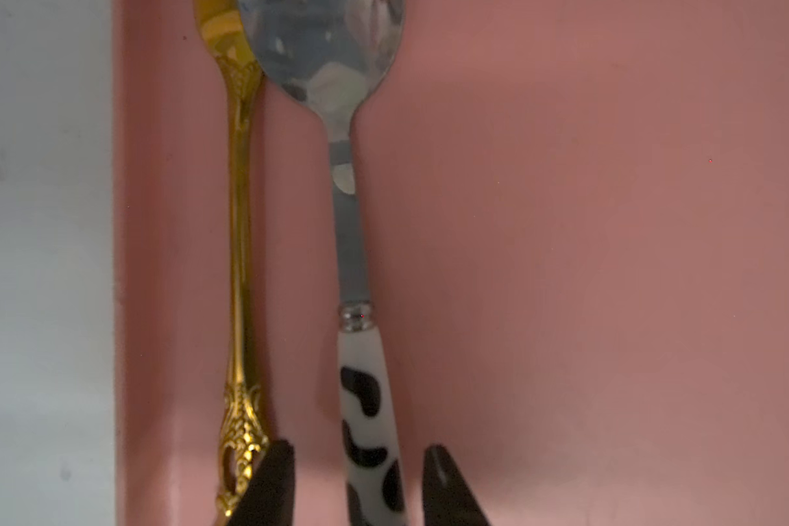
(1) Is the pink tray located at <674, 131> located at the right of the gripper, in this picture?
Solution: yes
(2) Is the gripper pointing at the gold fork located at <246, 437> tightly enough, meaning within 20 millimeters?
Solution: no
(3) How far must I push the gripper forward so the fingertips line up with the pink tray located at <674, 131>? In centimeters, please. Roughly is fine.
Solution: 3 centimeters
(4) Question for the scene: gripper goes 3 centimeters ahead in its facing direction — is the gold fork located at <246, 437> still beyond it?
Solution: no
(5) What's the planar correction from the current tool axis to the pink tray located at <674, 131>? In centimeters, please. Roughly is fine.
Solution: 7 centimeters right, 6 centimeters up
